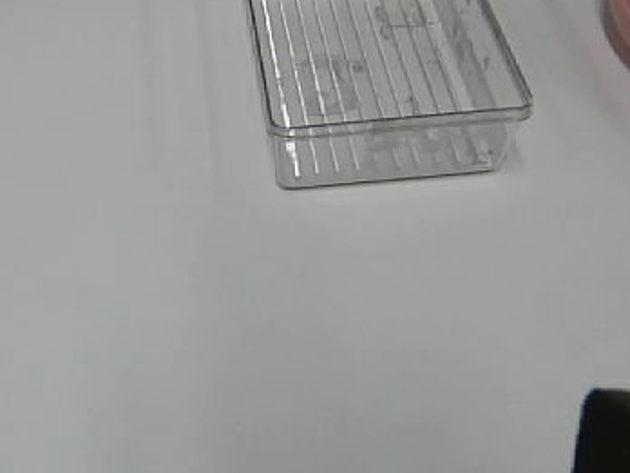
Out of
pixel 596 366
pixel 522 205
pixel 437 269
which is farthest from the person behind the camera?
pixel 522 205

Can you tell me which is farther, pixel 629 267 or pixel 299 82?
pixel 299 82

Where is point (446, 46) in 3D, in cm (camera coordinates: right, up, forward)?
(8.0, 11.7, 56.3)

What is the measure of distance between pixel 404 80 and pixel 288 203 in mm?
121

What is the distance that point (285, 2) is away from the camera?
0.59m

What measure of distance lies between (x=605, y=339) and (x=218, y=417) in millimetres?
183

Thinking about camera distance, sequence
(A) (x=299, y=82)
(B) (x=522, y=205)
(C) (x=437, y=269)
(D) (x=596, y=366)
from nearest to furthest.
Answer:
(D) (x=596, y=366), (C) (x=437, y=269), (B) (x=522, y=205), (A) (x=299, y=82)

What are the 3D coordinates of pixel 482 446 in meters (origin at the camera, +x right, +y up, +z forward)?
(0.070, -0.089, 0.394)

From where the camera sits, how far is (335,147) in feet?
1.54

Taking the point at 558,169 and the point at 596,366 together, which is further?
the point at 558,169

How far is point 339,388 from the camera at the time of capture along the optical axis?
16.03 inches

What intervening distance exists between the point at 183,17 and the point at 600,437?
0.50 metres

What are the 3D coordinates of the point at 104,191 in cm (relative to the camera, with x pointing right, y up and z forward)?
(-11.4, 2.4, 47.4)

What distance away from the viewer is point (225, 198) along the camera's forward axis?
476mm

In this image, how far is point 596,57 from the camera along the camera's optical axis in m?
0.56

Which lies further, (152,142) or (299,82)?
(299,82)

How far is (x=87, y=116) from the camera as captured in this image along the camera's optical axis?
20.02 inches

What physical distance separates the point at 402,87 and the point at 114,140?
0.17 m

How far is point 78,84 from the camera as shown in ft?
1.73

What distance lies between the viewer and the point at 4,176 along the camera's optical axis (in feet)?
1.56

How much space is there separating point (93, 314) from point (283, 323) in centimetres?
9.2

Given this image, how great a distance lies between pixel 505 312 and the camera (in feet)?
1.44

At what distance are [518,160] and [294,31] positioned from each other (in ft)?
0.54
